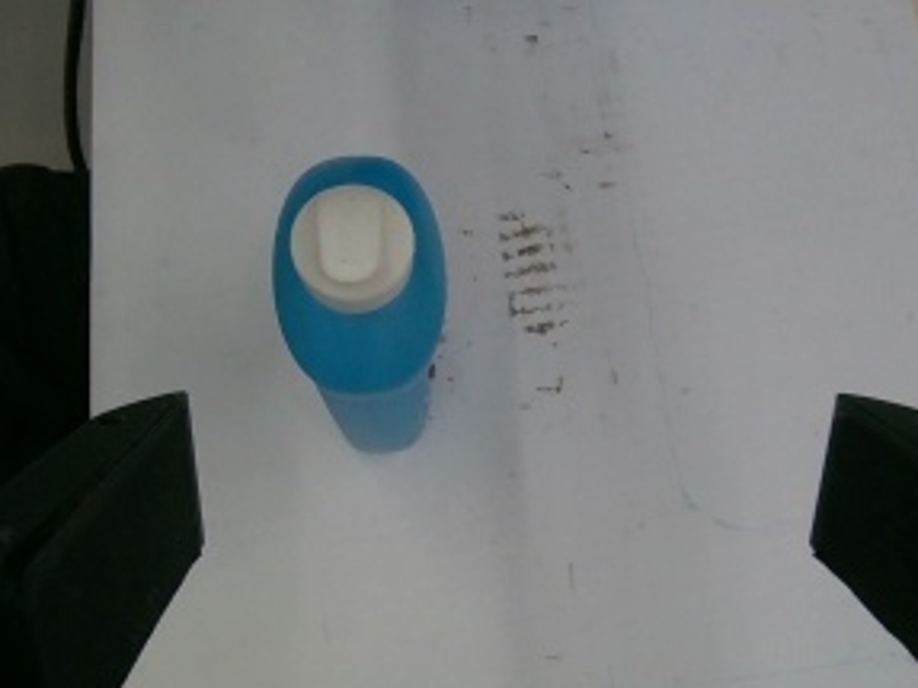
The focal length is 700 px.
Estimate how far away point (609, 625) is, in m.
0.35
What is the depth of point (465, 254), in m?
0.38
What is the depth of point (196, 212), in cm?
38.2
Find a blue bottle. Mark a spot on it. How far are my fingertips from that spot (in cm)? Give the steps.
Where the fingertips would meet: at (495, 424), depth ~ 11.2 cm
Blue bottle: at (359, 264), depth ~ 17.5 cm
Forward = object depth - fingertip depth = 17.5 - 11.2 = 6.3 cm
Right of the fingertips ~ -2.9 cm
Down from the fingertips ~ -3.6 cm
Distance = sqrt(forward**2 + right**2 + down**2) = sqrt(6.3**2 + (-2.9)**2 + (-3.6)**2) = 7.8 cm
